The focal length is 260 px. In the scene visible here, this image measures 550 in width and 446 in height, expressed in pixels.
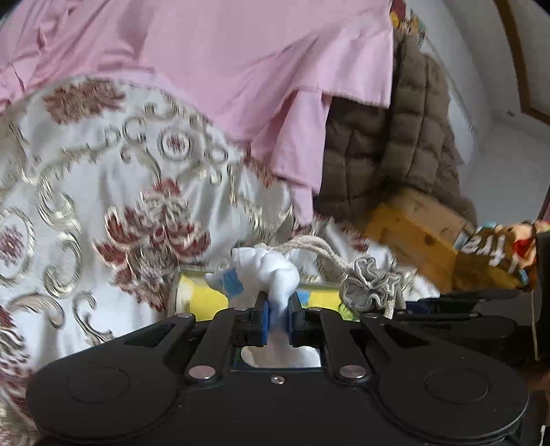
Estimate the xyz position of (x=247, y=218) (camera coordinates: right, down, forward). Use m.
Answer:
(-0.049, -0.029, 0.407)

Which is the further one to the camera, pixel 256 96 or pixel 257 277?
pixel 256 96

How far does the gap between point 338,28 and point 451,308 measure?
82.8 centimetres

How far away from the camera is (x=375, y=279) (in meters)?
0.19

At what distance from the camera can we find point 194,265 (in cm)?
34.5

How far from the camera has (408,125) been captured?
1.728 ft

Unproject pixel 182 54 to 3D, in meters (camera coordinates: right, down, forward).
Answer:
(-0.275, -0.524, 0.561)

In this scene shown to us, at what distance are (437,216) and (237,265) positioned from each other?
0.56m

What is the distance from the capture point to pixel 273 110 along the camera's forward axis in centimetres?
68.5

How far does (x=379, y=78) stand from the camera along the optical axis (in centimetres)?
54.1

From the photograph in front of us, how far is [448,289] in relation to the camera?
0.45 meters

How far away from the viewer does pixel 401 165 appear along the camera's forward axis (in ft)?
1.70

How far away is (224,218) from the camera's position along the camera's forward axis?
380 millimetres

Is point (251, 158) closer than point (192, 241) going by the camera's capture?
No

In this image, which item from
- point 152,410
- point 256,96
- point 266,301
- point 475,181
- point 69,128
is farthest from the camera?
point 475,181

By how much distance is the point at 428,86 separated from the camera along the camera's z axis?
509 mm

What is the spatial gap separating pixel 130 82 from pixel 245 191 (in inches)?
12.99

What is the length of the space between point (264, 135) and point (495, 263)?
0.64 m

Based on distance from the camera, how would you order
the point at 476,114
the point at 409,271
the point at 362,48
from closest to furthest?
the point at 409,271 → the point at 362,48 → the point at 476,114

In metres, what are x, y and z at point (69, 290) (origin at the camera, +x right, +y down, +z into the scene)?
(-0.230, 0.059, 0.210)

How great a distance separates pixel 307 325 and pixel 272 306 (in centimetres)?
2.9

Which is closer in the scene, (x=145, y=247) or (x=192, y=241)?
(x=145, y=247)

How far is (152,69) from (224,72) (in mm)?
293
